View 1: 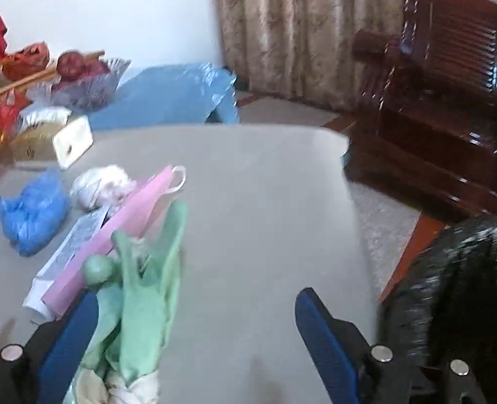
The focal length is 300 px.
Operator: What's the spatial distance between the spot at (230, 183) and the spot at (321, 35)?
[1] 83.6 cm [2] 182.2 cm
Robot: 2
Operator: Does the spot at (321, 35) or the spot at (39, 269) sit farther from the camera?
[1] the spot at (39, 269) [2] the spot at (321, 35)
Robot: 2
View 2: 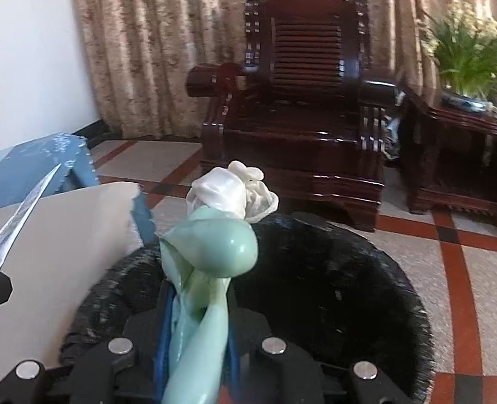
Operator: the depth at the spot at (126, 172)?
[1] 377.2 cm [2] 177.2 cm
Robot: 2
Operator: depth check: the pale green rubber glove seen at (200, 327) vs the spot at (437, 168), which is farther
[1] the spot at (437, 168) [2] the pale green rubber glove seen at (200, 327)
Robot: 1
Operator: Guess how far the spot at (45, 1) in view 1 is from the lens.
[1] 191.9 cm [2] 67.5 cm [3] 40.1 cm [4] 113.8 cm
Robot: 4
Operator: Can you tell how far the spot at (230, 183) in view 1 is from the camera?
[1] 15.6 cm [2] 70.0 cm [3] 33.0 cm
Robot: 3
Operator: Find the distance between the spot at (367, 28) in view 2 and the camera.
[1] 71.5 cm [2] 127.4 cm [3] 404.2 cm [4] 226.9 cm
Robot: 2
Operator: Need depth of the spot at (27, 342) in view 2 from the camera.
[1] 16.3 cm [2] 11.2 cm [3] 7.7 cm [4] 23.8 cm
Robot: 4
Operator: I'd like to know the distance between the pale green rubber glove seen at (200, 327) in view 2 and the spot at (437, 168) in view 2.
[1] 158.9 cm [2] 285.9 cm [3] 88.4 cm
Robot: 1
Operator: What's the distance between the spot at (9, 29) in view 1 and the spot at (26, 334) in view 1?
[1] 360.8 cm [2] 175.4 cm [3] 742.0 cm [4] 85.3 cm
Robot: 2
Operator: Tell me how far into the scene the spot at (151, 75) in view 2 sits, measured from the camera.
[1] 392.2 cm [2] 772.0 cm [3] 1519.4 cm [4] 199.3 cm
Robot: 4
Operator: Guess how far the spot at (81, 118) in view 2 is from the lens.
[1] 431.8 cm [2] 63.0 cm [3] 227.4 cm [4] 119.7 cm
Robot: 3
